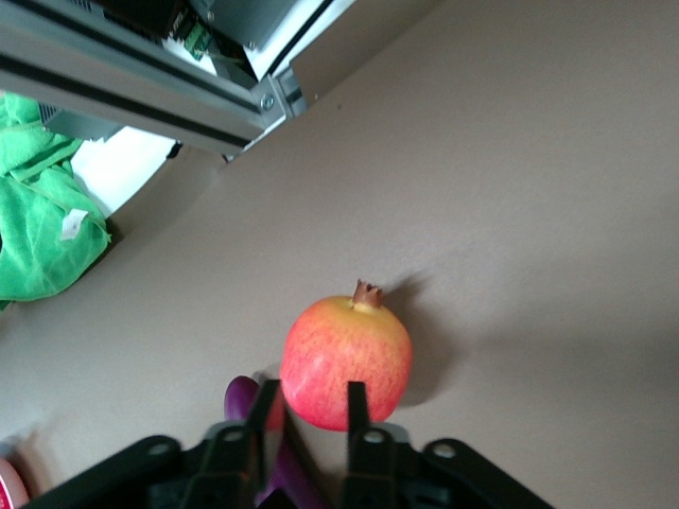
How far do the arm's fingertips sit from the eggplant at (291,477)? 0.145 m
At what distance from the camera does the pomegranate appear? 0.207 m
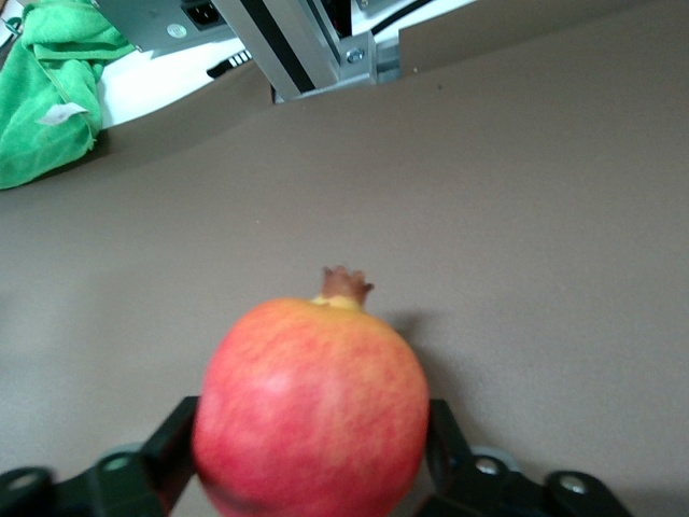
How far do the arm's fingertips sit from the pomegranate? 0.058 m
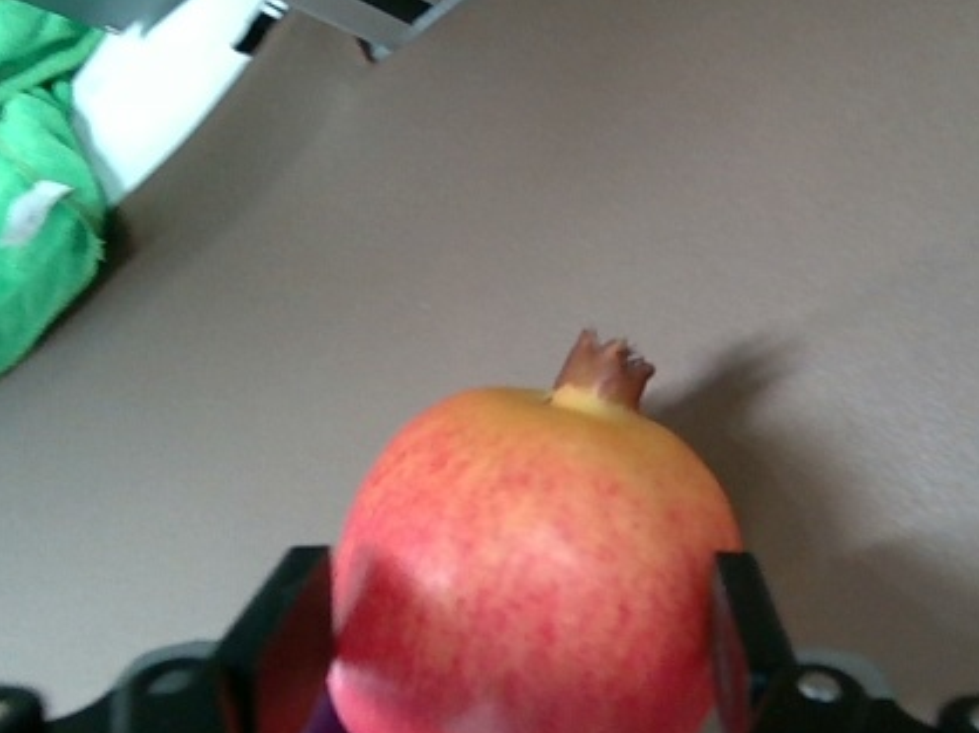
How far do the arm's fingertips sit from the pomegranate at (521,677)? 0.042 m
